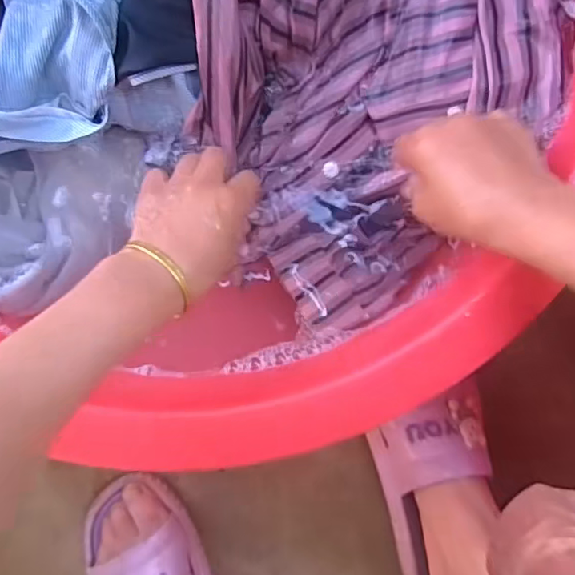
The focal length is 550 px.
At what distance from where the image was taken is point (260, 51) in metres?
0.372

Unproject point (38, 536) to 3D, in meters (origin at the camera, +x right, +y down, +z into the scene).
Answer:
(-0.244, 0.239, 0.547)

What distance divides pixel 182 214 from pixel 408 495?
1.056ft

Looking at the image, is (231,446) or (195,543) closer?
(231,446)

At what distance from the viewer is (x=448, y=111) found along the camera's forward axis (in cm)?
40.4

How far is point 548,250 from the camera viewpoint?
30.1 centimetres

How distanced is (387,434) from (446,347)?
0.498 feet

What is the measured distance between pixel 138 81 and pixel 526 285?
294 mm

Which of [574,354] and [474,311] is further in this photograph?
[574,354]

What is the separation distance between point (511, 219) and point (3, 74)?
0.343 m

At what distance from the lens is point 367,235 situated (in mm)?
432

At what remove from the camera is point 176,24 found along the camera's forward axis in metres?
0.345

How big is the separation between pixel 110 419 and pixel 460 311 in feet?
0.786

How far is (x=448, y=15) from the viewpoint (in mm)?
393

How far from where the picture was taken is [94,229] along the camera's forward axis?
42.4 cm

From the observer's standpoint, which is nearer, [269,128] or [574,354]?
[269,128]

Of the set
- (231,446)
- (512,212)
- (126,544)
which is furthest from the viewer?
(126,544)

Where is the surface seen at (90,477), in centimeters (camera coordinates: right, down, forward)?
(-19.4, 18.3, 54.7)

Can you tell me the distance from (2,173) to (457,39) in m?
0.378

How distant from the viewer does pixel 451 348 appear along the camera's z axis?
374mm

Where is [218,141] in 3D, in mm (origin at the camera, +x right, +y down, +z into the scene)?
(-53, -113, 407)

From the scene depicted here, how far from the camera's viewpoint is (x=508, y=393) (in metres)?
0.558

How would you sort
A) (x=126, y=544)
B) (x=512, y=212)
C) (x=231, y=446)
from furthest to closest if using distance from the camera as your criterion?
(x=126, y=544), (x=231, y=446), (x=512, y=212)
